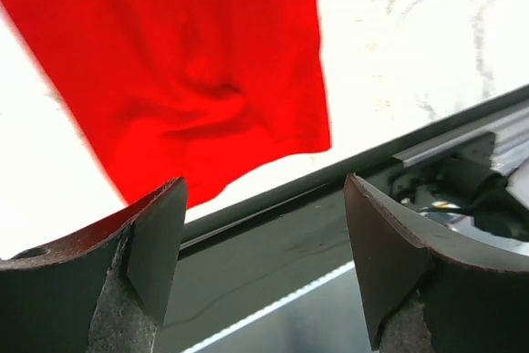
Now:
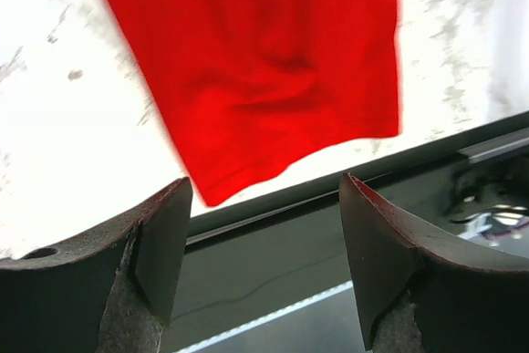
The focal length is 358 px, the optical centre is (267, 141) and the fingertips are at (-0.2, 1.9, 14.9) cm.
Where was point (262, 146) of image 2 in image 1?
[198, 169]
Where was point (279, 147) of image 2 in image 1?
[216, 168]
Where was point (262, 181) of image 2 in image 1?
[202, 203]
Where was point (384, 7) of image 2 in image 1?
[306, 31]
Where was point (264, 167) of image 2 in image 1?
[203, 188]
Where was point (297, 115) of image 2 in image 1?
[230, 137]
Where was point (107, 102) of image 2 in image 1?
[31, 139]
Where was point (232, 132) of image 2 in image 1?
[165, 158]
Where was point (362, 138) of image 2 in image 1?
[297, 153]
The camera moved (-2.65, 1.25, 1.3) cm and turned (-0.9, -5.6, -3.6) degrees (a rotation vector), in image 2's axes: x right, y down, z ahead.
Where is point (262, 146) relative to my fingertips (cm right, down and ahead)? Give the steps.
Same point in image 1: (198, 169)
Lens distortion: small
With the camera's turn undone = (198, 169) rotated by (0.9, 5.6, 3.6) degrees = (232, 160)
Parallax in x = 232 - 262 = -30 px
Pixels from centre = 232 - 267 = -35 px
Depth = (focal length * move right - pixels from centre * move ahead) / parallax = (358 * (-2.65) - (-35) * 1.3) / (-30) = (-948.7 - (-45.5)) / (-30) = -903.2 / (-30) = 30.1 cm
Right of the camera = (x - centre x) * depth / focal length = (262 - 267) * 30.1 / 358 = -0.4 cm
Down from the camera = (y - centre y) * depth / focal length = (146 - 141) * 30.1 / 358 = 0.4 cm
Offset = (right, down, depth) - fingertips = (-0.4, 0.4, 30.1) - (-0.2, 1.9, 14.9) = (-0.2, -1.5, 15.2) cm
Would closing now pinch that exact spot? no
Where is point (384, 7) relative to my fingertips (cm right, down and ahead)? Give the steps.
Same point in image 1: (306, 31)
Lens distortion: small
With the camera's turn undone = (306, 31) rotated by (0.9, 5.6, 3.6) degrees = (349, 27)
Parallax in x = 349 - 384 = -35 px
Pixels from centre = 349 - 267 = 82 px
Depth = (focal length * move right - pixels from centre * move ahead) / parallax = (358 * (-2.65) - 82 * 1.3) / (-35) = (-948.7 - 106.6) / (-35) = -1055.3 / (-35) = 30.2 cm
Right of the camera = (x - centre x) * depth / focal length = (384 - 267) * 30.2 / 358 = 9.9 cm
Down from the camera = (y - centre y) * depth / focal length = (7 - 141) * 30.2 / 358 = -11.3 cm
Offset = (right, down, depth) - fingertips = (9.9, -11.3, 30.2) - (-0.2, 1.9, 14.9) = (10.1, -13.2, 15.3) cm
Would closing now pinch that exact spot? no
